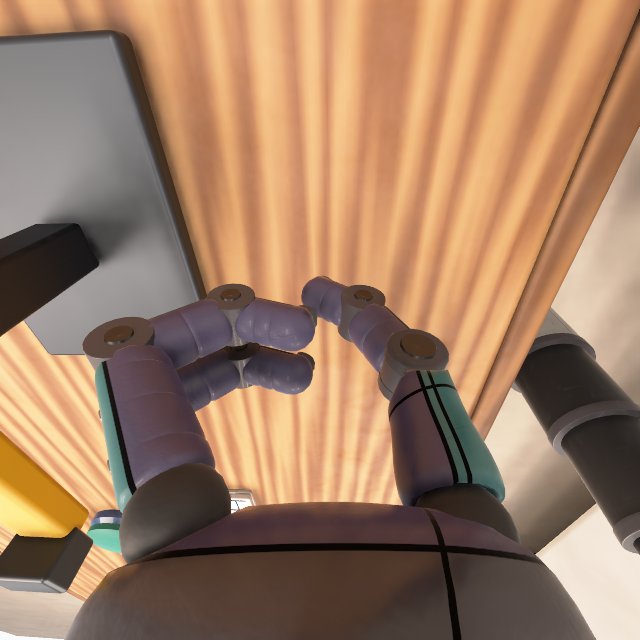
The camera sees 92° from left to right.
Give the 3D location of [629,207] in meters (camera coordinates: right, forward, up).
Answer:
(0.983, 0.973, 0.357)

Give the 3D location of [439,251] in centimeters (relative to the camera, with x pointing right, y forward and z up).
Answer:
(8.0, 20.4, 4.6)

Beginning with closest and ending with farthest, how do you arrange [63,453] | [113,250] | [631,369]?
1. [113,250]
2. [63,453]
3. [631,369]

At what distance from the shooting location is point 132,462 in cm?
3.8

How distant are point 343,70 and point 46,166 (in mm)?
170

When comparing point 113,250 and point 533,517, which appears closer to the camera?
point 113,250

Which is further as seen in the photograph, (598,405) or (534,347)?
(534,347)

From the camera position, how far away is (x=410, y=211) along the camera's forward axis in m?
0.190

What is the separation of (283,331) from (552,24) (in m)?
0.191

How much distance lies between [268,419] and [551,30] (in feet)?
1.117

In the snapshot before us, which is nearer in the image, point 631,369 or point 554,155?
point 554,155

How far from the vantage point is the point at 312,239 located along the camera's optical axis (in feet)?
0.669

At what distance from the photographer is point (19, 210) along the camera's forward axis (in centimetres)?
18.7

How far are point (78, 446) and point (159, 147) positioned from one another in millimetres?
387

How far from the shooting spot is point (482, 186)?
17.9 centimetres

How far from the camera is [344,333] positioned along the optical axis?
0.086 metres

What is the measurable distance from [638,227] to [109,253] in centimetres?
145.8

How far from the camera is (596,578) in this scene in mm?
1347

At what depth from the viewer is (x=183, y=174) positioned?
0.184 meters

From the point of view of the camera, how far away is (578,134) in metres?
0.162

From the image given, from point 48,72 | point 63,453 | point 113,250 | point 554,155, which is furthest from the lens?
point 63,453

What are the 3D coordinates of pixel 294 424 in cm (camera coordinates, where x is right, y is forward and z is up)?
(-2.7, 32.7, -11.2)

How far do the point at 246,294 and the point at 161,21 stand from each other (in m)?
0.165
